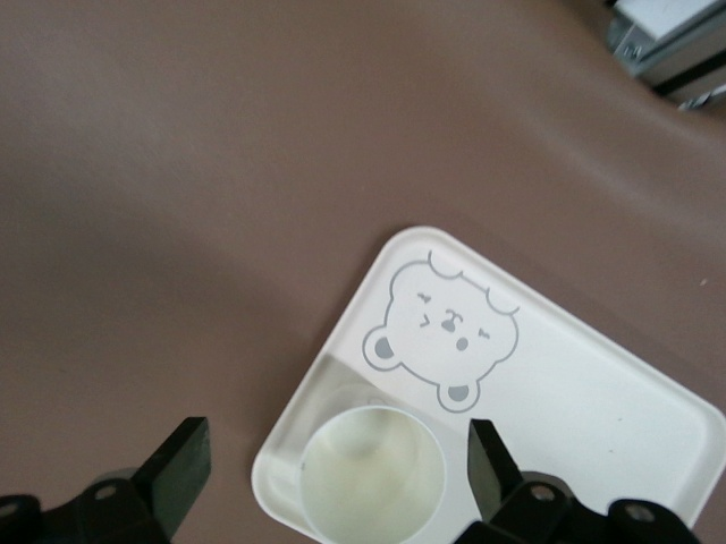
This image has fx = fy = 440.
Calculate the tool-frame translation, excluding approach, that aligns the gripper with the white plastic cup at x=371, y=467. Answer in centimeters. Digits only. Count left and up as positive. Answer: [-1.3, -7.9]
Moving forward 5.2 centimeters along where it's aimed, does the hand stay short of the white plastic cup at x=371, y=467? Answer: yes
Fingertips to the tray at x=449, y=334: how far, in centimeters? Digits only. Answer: 16.2
